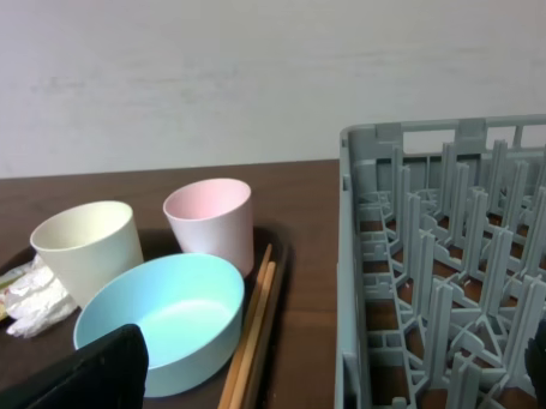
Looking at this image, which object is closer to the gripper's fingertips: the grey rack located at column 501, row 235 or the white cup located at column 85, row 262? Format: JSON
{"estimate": "grey rack"}
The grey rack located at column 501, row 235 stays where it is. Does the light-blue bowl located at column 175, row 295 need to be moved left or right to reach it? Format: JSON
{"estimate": "right"}
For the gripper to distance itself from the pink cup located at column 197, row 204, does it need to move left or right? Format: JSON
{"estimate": "right"}
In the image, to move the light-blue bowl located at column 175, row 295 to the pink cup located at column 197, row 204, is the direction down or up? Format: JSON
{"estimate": "up"}
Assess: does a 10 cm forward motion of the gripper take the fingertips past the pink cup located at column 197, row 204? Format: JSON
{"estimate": false}
